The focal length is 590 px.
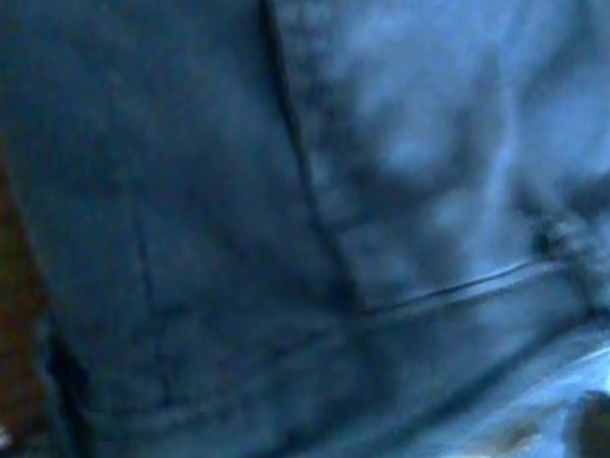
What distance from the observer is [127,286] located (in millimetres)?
107

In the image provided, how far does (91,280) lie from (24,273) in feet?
0.038

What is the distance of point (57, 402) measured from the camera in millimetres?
96

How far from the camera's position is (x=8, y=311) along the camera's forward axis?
0.300 feet

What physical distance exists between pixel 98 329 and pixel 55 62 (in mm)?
44

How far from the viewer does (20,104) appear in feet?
0.297

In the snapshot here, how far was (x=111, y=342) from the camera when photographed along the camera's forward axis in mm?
106

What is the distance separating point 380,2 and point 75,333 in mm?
99

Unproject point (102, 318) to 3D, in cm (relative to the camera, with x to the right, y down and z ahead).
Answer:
(-3.4, 1.5, 10.3)

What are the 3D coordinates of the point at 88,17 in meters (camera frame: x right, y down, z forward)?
(-0.034, -0.034, 0.095)

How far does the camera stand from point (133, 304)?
108mm

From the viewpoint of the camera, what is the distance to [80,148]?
98mm

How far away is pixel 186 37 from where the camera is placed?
0.356 feet

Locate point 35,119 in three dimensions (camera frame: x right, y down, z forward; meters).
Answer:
(-0.041, -0.017, 0.092)

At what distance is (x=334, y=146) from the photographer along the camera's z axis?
139 millimetres
